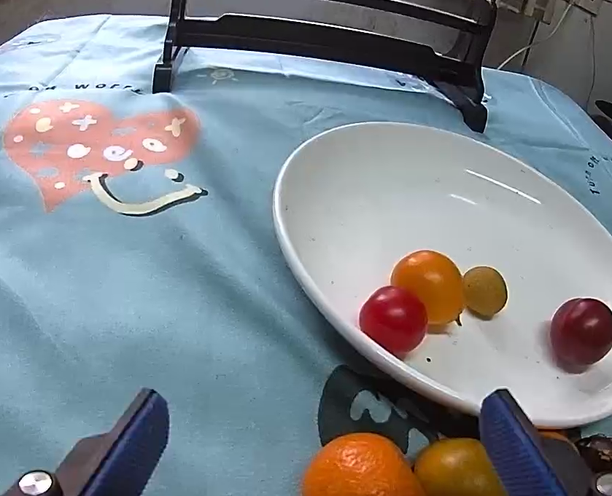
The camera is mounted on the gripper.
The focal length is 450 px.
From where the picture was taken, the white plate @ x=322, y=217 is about 0.27 m away.
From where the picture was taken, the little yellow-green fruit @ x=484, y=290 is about 0.23 m away.
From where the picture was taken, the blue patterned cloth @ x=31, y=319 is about 0.18 m away.
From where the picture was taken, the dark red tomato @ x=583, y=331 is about 0.20 m away.
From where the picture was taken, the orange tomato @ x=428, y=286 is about 0.21 m away.
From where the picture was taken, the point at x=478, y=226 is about 0.31 m away.
